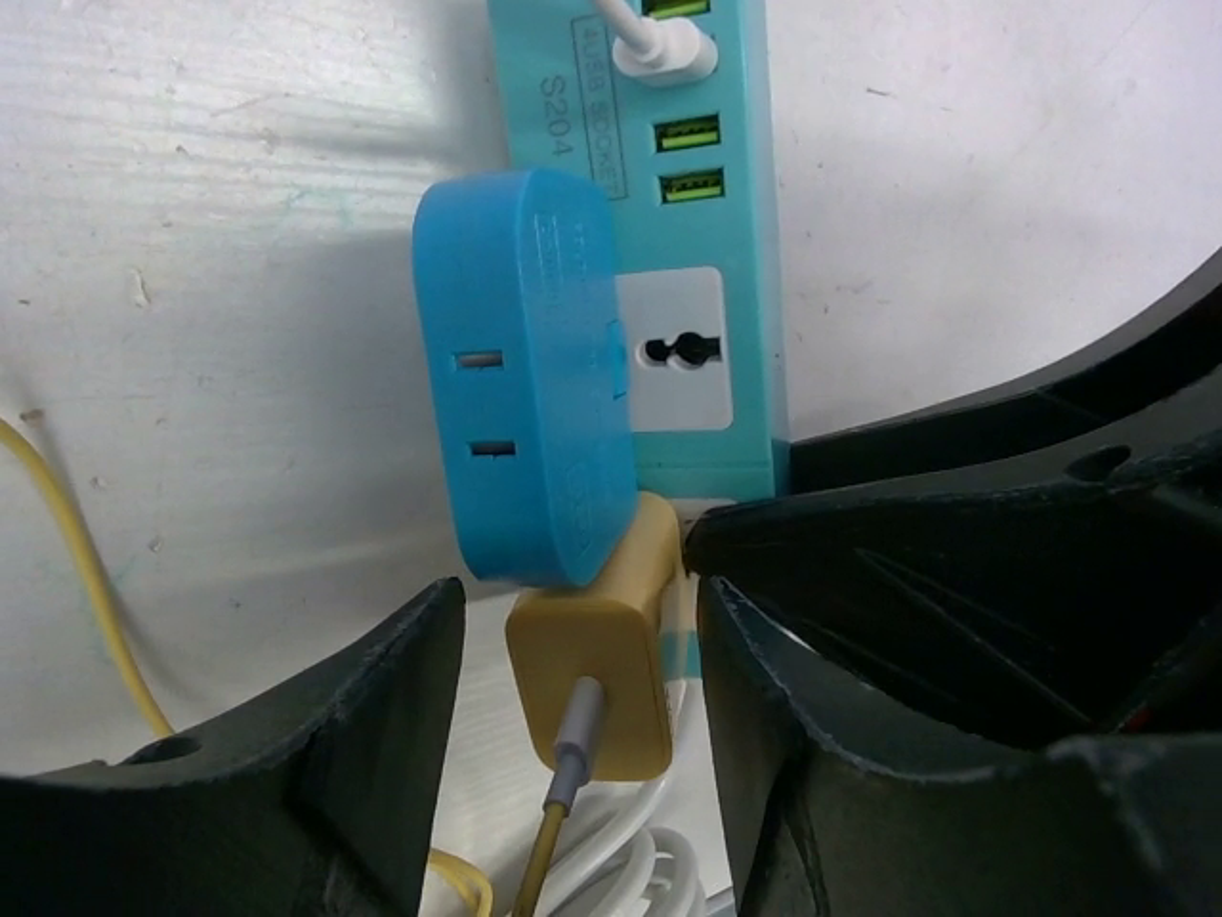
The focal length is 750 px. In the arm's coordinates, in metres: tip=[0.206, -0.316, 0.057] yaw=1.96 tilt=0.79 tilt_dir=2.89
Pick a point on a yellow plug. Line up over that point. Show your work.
Yellow plug: pixel (596, 631)
Spot straight below the gripper: (582, 587)
Gap right in the image ≈ -0.008 m
Gap up in the image ≈ 0.001 m
Image right, in the arm's axes = (cos(yaw), sin(yaw)) = (cos(1.96), sin(1.96)) = (-0.379, 0.925)
Image up, in the arm's axes = (-sin(yaw), cos(yaw)) = (-0.925, -0.379)
Move = gap right × image right + gap up × image up = -0.008 × (-0.379, 0.925) + 0.001 × (-0.925, -0.379) = (0.002, -0.008) m
Target = tip + move = (0.206, -0.316) + (0.002, -0.008) = (0.208, -0.324) m
Distance to move = √(0.002² + (-0.008)²) = 0.008 m
Lined up before the move (within 0.02 m)? 0.008 < 0.02, so yes
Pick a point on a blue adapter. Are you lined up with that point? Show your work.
Blue adapter: pixel (510, 247)
Spot straight below the gripper: (582, 587)
Gap right in the image ≈ -0.024 m
Gap up in the image ≈ 0.064 m
Image right, in the arm's axes = (cos(yaw), sin(yaw)) = (cos(1.96), sin(1.96)) = (-0.379, 0.925)
Image up, in the arm's axes = (-sin(yaw), cos(yaw)) = (-0.925, -0.379)
Move = gap right × image right + gap up × image up = -0.024 × (-0.379, 0.925) + 0.064 × (-0.925, -0.379) = (-0.050, -0.046) m
Target = tip + move = (0.206, -0.316) + (-0.050, -0.046) = (0.156, -0.362) m
Distance to move = √((-0.050)² + (-0.046)²) = 0.068 m
Lined up (within 0.02 m)? 0.068 ≥ 0.02, so no
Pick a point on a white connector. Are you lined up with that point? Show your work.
White connector: pixel (669, 52)
Spot straight below the gripper: (582, 587)
Gap right in the image ≈ 0.012 m
Gap up in the image ≈ 0.097 m
Image right, in the arm's axes = (cos(yaw), sin(yaw)) = (cos(1.96), sin(1.96)) = (-0.379, 0.925)
Image up, in the arm's axes = (-sin(yaw), cos(yaw)) = (-0.925, -0.379)
Move = gap right × image right + gap up × image up = 0.012 × (-0.379, 0.925) + 0.097 × (-0.925, -0.379) = (-0.094, -0.026) m
Target = tip + move = (0.206, -0.316) + (-0.094, -0.026) = (0.112, -0.342) m
Distance to move = √((-0.094)² + (-0.026)²) = 0.098 m
Lined up (within 0.02 m)? 0.098 ≥ 0.02, so no
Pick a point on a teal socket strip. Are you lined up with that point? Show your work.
Teal socket strip: pixel (676, 157)
Spot straight below the gripper: (582, 587)
Gap right in the image ≈ 0.018 m
Gap up in the image ≈ 0.081 m
Image right, in the arm's axes = (cos(yaw), sin(yaw)) = (cos(1.96), sin(1.96)) = (-0.379, 0.925)
Image up, in the arm's axes = (-sin(yaw), cos(yaw)) = (-0.925, -0.379)
Move = gap right × image right + gap up × image up = 0.018 × (-0.379, 0.925) + 0.081 × (-0.925, -0.379) = (-0.082, -0.014) m
Target = tip + move = (0.206, -0.316) + (-0.082, -0.014) = (0.124, -0.330) m
Distance to move = √((-0.082)² + (-0.014)²) = 0.083 m
Lined up (within 0.02 m)? 0.083 ≥ 0.02, so no
